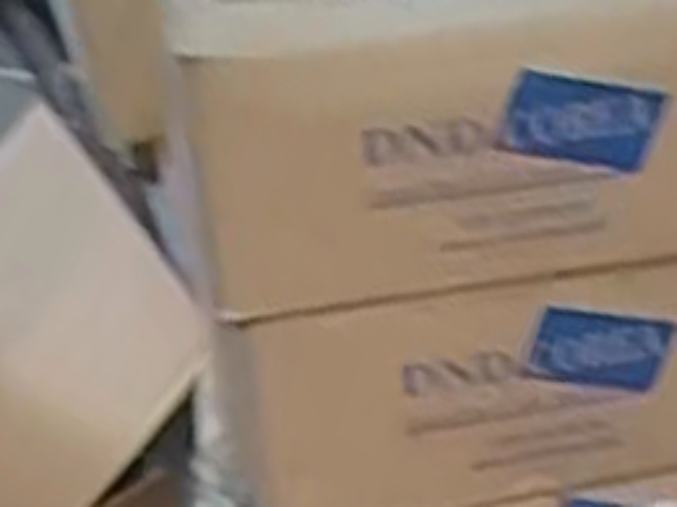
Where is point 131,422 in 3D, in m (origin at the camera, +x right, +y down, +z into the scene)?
(-0.154, 0.127, 1.324)

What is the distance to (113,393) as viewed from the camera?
1317mm

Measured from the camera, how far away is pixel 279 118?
0.82 meters

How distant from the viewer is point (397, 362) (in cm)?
89.9

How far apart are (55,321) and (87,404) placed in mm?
67

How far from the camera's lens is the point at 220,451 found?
41.15 inches

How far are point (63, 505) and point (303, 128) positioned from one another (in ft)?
2.13

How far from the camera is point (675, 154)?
0.86 m

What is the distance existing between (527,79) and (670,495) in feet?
0.91

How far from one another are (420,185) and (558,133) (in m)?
0.07

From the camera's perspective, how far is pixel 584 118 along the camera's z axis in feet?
2.73

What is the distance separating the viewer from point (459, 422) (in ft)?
3.02

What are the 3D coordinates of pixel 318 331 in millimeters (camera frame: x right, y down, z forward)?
(-10, 39, 883)

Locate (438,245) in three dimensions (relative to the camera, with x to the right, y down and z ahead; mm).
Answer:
(49, -4, 865)

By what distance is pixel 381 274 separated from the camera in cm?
87.0

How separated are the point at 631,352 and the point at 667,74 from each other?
15.3 centimetres

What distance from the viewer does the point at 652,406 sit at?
937 millimetres
